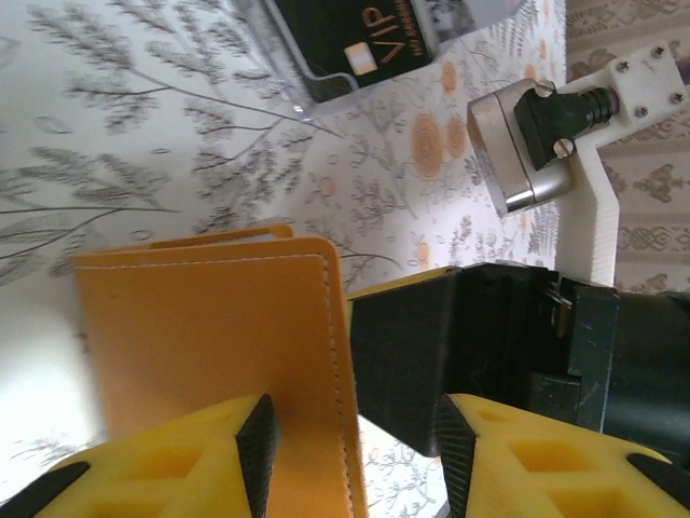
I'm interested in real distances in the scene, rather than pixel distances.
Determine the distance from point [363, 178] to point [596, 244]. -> 11.9 cm
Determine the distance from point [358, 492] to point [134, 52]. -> 13.8 cm
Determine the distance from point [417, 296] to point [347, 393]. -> 5.0 cm
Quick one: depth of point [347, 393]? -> 9.2 cm
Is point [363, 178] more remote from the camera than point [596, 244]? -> Yes
